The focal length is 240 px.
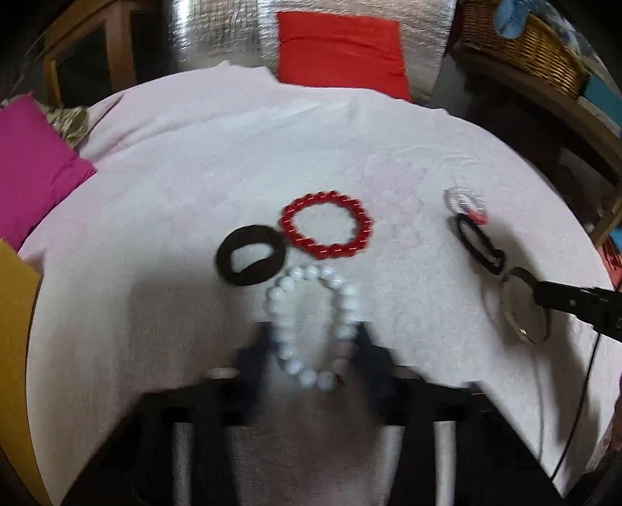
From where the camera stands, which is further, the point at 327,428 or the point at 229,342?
the point at 229,342

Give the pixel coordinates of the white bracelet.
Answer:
[311,327]

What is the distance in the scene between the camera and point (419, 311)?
0.421 ft

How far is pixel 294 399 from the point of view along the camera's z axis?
10.0cm

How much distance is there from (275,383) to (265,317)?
0.119 feet

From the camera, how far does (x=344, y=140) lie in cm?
24.5

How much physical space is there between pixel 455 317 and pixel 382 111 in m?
0.385

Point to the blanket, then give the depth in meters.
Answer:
(194,187), 0.185 meters

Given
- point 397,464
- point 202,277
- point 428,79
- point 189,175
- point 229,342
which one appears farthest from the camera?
point 428,79

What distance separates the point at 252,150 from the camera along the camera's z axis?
0.733 ft

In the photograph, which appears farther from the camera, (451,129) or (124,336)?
(451,129)

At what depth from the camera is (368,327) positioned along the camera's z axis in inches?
4.82

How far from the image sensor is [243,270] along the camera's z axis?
0.140 meters

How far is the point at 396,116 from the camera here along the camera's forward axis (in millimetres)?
343

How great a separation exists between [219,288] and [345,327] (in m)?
0.075

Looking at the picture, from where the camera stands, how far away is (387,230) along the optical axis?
0.163m

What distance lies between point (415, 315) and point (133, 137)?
487 mm

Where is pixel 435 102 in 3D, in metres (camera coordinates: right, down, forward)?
(0.517, -0.683, 0.720)

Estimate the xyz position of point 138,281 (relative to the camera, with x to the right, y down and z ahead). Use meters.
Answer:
(-0.114, 0.010, 0.129)
